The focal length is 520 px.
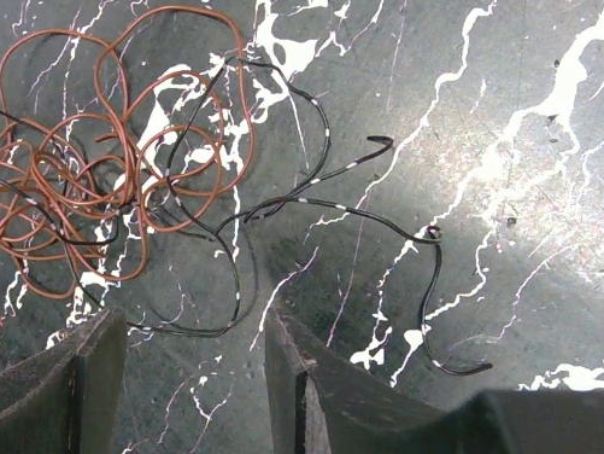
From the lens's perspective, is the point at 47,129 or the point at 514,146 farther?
the point at 47,129

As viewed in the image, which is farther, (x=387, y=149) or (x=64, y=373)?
(x=387, y=149)

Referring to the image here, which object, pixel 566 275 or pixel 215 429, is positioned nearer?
pixel 566 275

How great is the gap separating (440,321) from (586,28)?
0.368 ft

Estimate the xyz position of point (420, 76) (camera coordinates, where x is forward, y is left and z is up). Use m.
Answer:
(0.209, -0.043, 0.056)

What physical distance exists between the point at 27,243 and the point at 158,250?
0.08m

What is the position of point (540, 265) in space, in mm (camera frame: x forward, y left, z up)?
(200, -84, -14)

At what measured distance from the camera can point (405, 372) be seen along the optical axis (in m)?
0.21

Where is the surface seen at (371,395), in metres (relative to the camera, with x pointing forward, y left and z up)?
(0.083, -0.011, -0.026)

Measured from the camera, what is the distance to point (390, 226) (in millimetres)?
209

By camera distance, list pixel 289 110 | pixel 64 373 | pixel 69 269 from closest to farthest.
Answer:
pixel 64 373
pixel 289 110
pixel 69 269

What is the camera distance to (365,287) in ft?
0.70

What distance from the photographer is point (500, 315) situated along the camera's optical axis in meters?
0.20

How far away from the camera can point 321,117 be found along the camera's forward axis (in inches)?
8.57

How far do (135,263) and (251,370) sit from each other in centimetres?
7.3

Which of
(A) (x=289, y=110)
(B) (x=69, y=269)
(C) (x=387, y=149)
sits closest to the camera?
(C) (x=387, y=149)

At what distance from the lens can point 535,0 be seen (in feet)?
0.66

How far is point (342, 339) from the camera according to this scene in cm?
21.5

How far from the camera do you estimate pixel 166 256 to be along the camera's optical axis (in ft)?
0.77

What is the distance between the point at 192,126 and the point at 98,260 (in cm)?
8.0

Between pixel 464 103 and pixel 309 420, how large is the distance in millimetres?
157

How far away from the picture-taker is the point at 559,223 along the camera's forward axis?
19.9 centimetres

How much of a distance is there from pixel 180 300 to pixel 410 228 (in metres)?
0.10
